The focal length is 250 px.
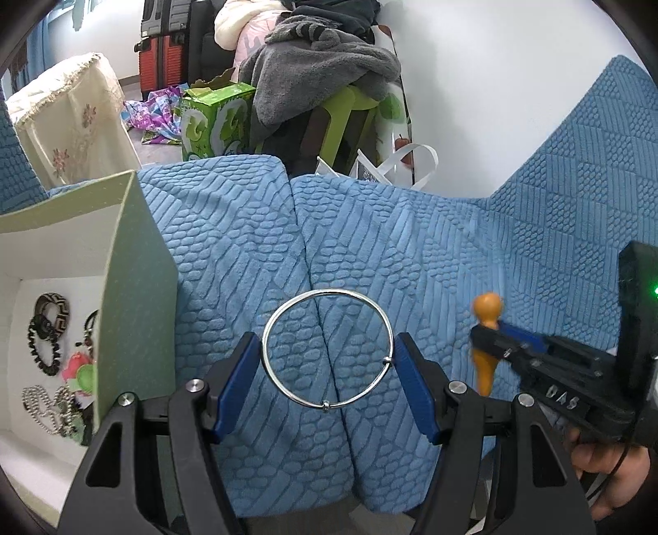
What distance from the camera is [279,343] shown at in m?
0.181

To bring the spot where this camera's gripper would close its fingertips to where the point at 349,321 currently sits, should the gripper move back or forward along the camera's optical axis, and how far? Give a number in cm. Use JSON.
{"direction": "forward", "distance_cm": 7.5}

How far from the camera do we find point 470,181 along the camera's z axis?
1.763 feet

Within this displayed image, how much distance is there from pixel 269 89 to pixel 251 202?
0.411 m

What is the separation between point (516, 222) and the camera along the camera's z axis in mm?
331

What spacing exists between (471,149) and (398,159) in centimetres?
20.3

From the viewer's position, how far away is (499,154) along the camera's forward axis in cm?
43.3

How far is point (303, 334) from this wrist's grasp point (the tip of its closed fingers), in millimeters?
63

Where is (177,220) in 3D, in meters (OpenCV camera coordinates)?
(-0.140, -0.048, 0.207)

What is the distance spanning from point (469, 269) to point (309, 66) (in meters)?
0.477

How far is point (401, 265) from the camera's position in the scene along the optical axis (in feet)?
0.821

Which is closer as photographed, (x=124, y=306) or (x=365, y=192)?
(x=124, y=306)

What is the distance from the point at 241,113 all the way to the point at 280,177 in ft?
1.513

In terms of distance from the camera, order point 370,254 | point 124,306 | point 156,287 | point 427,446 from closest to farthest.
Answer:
point 124,306 → point 156,287 → point 427,446 → point 370,254

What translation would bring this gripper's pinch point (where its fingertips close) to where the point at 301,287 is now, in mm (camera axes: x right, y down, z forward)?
(-20, -22, 79)

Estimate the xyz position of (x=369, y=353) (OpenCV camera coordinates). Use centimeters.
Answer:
(3.7, 6.8, 19.9)

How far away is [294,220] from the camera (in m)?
0.240

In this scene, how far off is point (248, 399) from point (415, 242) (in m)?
0.234

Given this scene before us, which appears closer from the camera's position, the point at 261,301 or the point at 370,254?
the point at 261,301

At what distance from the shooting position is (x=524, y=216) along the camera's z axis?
31.6 centimetres

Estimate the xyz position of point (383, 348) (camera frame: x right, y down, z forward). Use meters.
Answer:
(0.049, 0.065, 0.205)

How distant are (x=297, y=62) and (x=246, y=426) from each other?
604 millimetres

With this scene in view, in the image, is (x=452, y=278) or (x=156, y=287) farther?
(x=452, y=278)

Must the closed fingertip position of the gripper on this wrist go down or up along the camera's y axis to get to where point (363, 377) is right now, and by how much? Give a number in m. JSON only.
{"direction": "down", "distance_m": 0.050}

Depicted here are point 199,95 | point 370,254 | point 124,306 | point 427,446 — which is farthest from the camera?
point 199,95

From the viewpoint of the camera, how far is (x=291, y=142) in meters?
0.634

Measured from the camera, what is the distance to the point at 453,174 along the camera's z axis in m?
0.576
